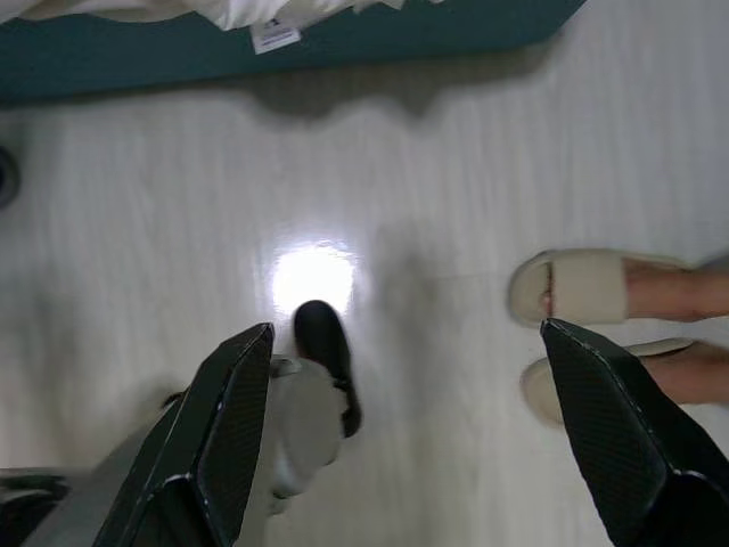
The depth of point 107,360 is 616 millimeters.
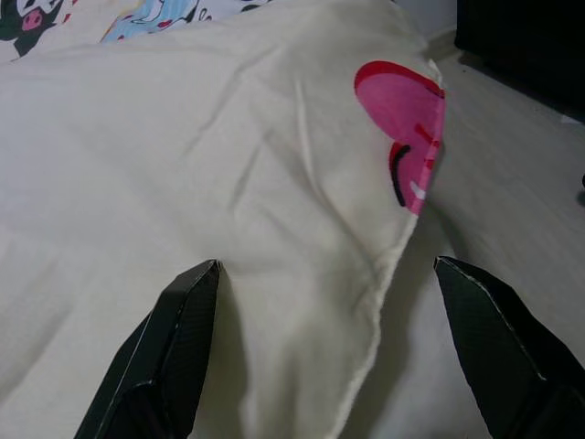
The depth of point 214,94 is 148 millimeters.
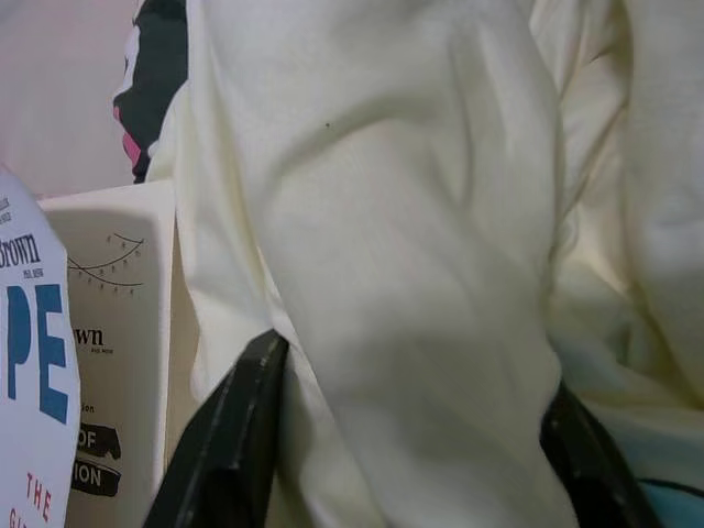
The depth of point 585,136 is 98 millimeters.
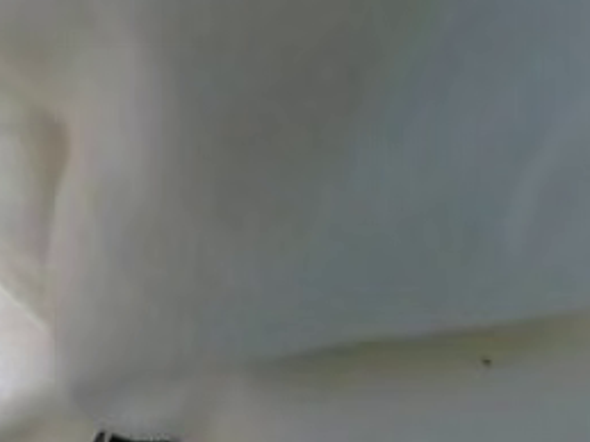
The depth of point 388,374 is 64 millimeters.
